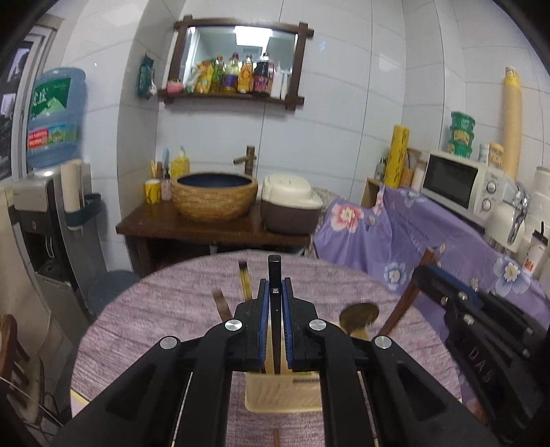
Q1. What's the camera's distance to the point at (190, 184)? [millimeters] A rough figure will do.
A1. about 917 mm

Q2. How far does the point at (438, 197) lie from the point of view of this shot? [millimeters] A rough figure will do.
A2. about 771 mm

Q3. how far is the point at (221, 244) from the point at (308, 160) in real life
[millimeters] A rough figure will do.
A3. about 662 mm

